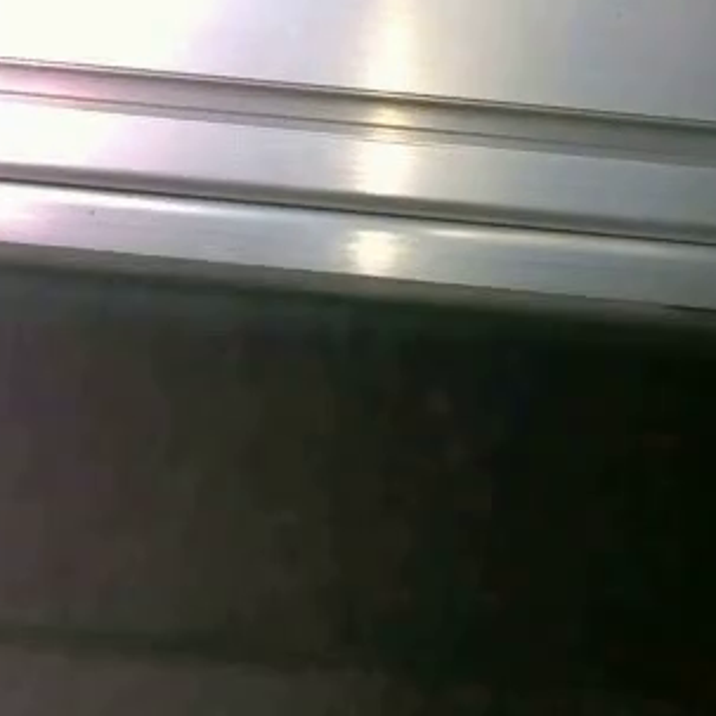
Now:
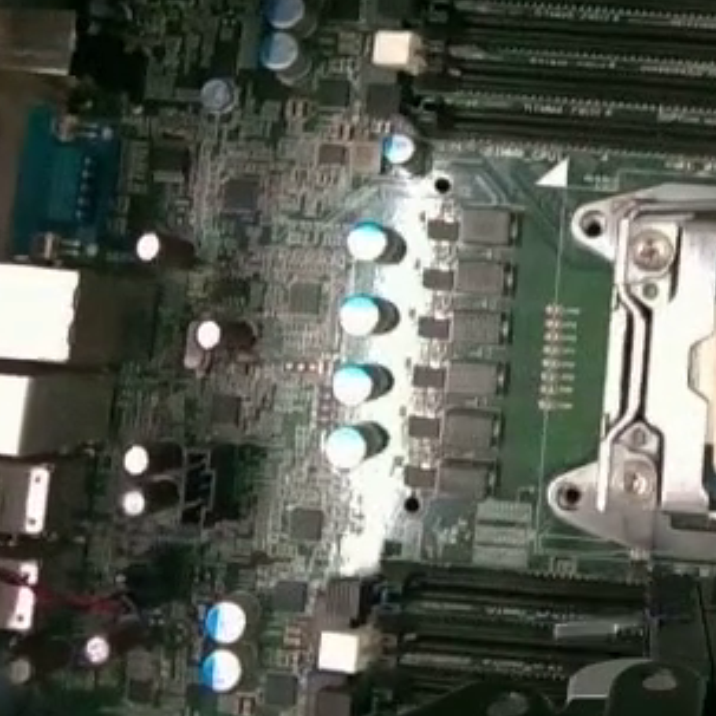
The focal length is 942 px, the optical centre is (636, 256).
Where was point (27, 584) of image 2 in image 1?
out of view
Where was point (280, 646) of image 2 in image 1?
out of view
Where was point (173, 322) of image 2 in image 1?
out of view
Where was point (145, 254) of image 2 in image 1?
out of view
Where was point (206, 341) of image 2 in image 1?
out of view
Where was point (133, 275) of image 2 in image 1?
out of view
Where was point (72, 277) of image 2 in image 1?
out of view
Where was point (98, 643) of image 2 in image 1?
out of view
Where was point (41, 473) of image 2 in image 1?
out of view
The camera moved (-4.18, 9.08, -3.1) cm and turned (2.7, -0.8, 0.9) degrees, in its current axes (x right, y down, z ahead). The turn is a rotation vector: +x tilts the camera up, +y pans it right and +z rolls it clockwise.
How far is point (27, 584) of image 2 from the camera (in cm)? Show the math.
In image 1: out of view, so can't triangulate
Depth by eye ~ 17.2 cm
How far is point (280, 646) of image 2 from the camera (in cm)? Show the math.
In image 1: out of view, so can't triangulate
Depth by eye ~ 18.8 cm
